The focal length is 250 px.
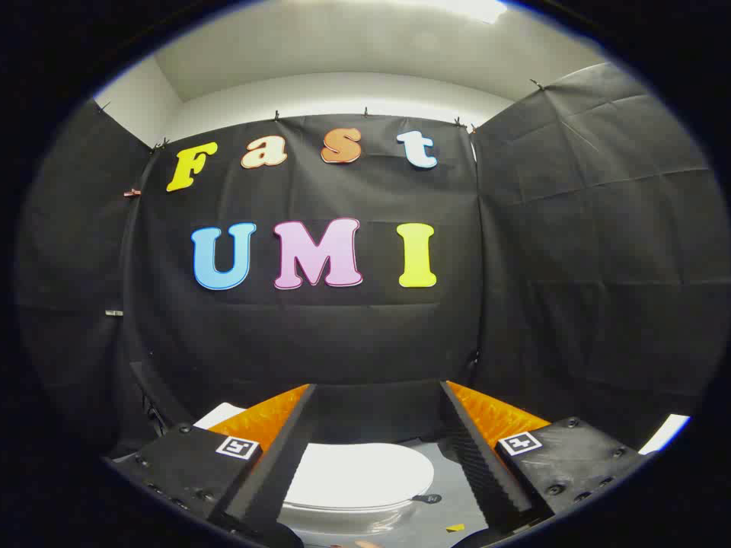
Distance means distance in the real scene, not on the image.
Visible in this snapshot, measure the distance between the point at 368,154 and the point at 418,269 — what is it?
0.73 m

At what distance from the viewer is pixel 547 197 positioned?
0.80 meters

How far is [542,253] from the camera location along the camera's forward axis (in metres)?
0.82

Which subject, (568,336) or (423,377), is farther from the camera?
(423,377)

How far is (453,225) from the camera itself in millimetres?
1119

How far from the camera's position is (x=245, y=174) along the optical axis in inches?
41.23

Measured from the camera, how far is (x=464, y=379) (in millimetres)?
1022

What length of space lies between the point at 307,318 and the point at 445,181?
1018 mm

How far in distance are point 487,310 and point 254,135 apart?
1.64 meters

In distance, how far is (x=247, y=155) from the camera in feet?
3.53

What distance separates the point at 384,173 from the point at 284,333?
96.2 cm

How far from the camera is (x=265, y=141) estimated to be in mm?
1105

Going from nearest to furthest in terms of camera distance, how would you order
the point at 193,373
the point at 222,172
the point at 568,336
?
1. the point at 568,336
2. the point at 193,373
3. the point at 222,172

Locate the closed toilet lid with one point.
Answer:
(362, 473)

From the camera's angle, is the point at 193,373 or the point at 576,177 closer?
the point at 576,177

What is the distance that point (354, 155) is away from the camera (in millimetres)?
1151

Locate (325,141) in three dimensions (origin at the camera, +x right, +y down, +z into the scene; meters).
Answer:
(-0.223, -0.810, 1.150)

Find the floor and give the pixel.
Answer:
[445,488]

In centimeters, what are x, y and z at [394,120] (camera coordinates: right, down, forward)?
(16.1, -108.4, 125.3)
